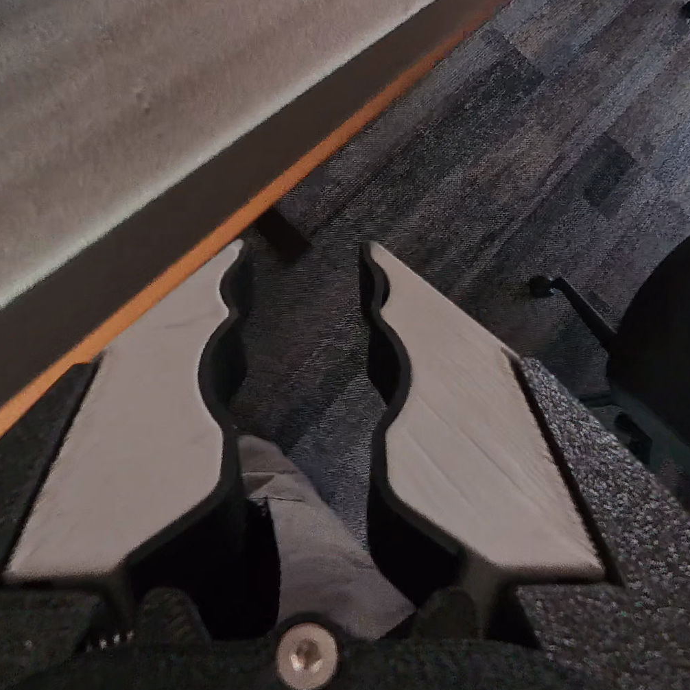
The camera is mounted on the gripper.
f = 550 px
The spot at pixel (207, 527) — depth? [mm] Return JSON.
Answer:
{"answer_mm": 70}
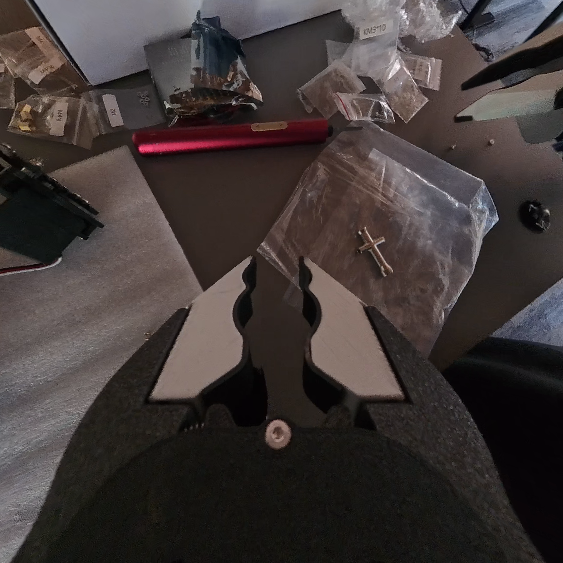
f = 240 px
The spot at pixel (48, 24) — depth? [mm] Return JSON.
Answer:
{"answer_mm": 165}
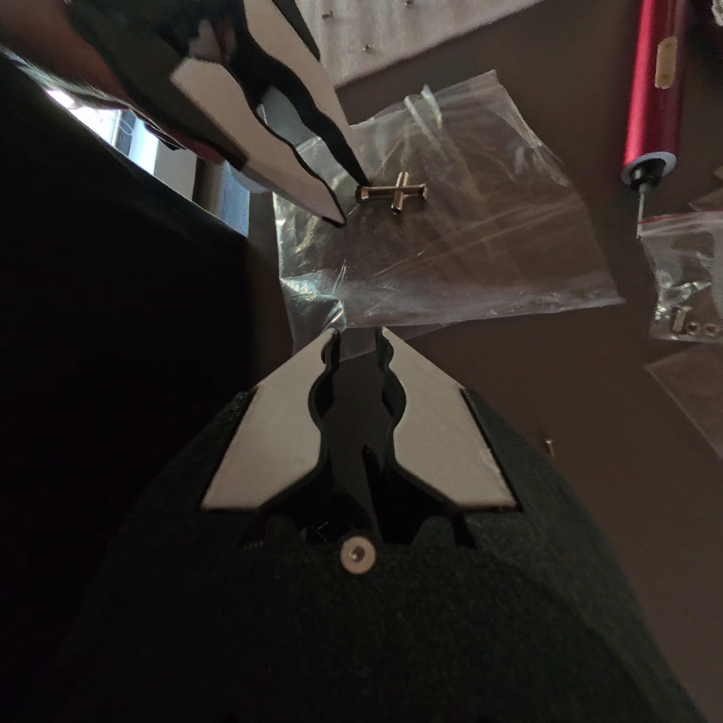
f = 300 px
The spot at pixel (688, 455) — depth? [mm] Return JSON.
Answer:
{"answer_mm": 119}
